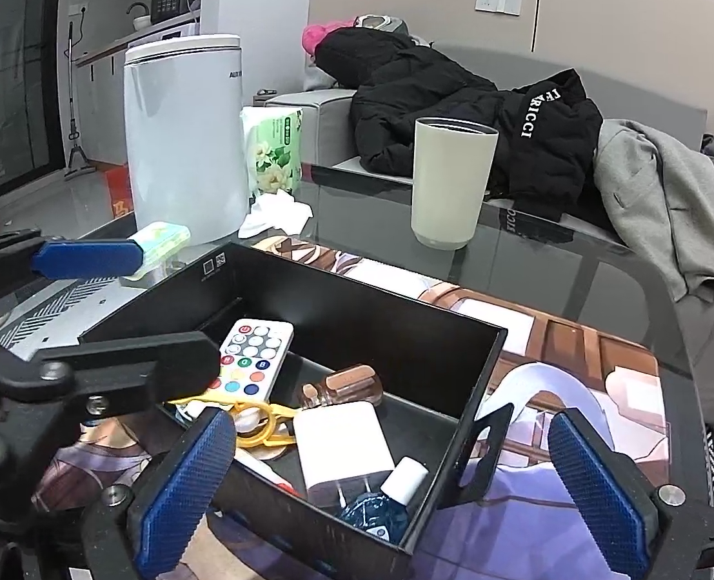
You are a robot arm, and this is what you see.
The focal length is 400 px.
* **camera-to-point at (138, 417) distance (m):** 0.154
* **camera depth of the point at (625, 147) (m):** 0.633
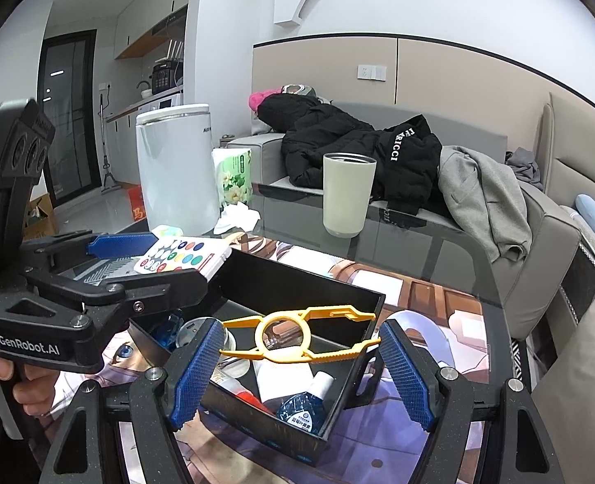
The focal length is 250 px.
* **camera-to-point at (292, 282) distance (m):** 0.213
* **camera depth of the point at (436, 433) (m):** 0.044
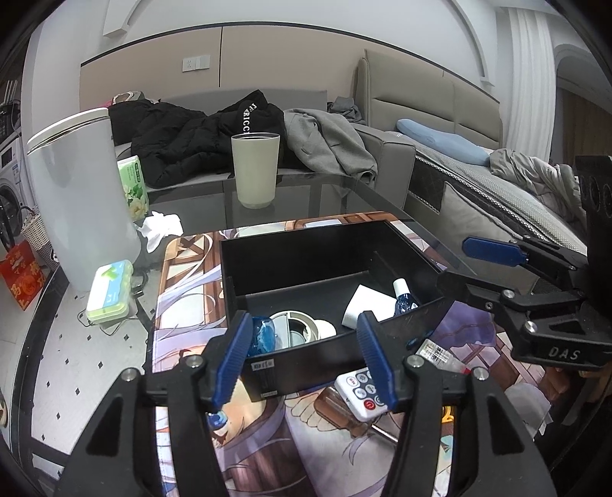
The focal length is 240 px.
* **camera-to-point at (180, 168) distance (m):** 0.703
* **camera depth of the point at (130, 268) (m):** 0.219
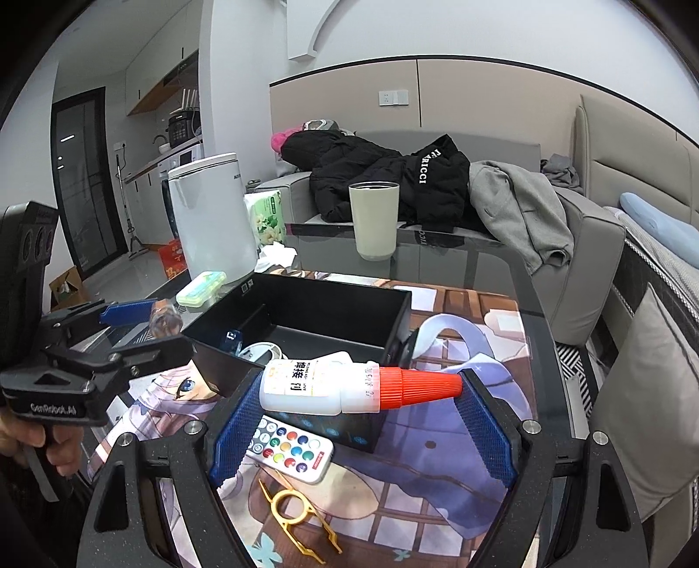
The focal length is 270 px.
* **camera-to-point at (416, 146) distance (m):** 1.229
* **camera depth of the point at (165, 386) (m):** 0.232
